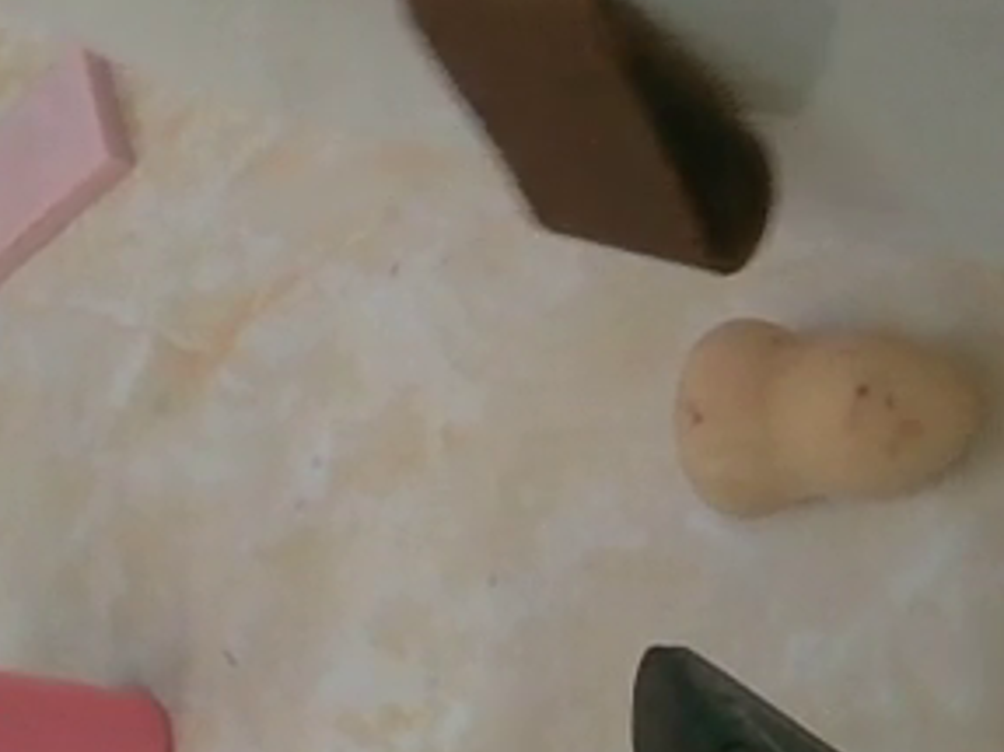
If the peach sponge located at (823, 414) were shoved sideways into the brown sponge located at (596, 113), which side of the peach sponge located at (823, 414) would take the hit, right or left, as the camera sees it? left
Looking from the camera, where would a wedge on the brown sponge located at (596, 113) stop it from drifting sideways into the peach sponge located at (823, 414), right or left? right
